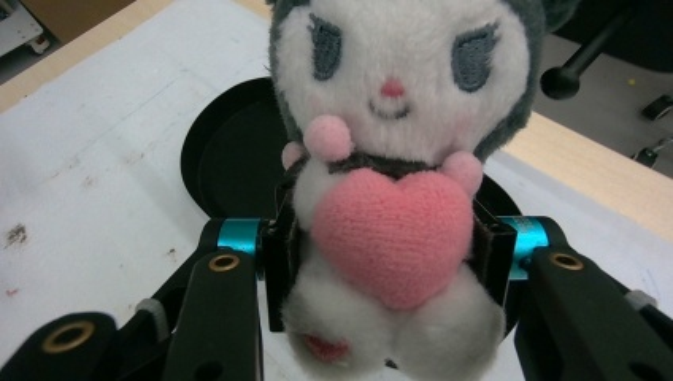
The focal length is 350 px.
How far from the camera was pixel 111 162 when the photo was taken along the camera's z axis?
1.105 ft

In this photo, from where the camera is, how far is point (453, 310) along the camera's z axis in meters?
0.068

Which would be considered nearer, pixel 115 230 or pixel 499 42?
pixel 499 42

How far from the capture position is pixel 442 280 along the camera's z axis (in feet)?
0.224

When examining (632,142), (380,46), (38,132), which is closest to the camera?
(380,46)

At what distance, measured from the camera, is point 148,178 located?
321 mm

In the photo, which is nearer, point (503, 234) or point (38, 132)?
point (503, 234)

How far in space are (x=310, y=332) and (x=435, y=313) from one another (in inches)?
1.09

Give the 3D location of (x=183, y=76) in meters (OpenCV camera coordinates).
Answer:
(-0.171, -0.126, 0.384)

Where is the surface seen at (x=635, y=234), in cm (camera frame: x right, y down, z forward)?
(21.7, 3.2, 24.8)

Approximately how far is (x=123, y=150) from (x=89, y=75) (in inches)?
5.52

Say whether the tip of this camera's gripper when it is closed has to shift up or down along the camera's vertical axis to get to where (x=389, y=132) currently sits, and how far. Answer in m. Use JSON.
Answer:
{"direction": "up", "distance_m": 0.018}

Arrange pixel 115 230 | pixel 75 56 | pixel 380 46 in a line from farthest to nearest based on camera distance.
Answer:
pixel 75 56 → pixel 115 230 → pixel 380 46

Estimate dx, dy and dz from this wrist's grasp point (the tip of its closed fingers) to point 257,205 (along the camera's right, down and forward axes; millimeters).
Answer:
(-75, 7, 180)

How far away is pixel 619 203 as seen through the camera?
0.904 feet

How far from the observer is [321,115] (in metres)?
0.073

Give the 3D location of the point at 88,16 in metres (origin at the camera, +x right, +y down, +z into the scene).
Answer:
(-1.059, -0.740, 1.462)

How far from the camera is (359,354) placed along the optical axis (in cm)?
7.3

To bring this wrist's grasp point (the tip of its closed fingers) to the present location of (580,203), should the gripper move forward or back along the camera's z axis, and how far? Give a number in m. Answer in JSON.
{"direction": "forward", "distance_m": 0.151}

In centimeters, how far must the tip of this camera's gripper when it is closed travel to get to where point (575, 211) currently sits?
22.9

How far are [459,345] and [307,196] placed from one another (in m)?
0.043

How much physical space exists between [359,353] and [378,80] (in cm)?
5.6

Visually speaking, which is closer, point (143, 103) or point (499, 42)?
point (499, 42)

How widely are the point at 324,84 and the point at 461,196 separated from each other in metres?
0.036

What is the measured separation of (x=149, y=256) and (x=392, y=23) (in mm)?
287

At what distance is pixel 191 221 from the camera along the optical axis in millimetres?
292

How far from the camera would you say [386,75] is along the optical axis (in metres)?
0.065
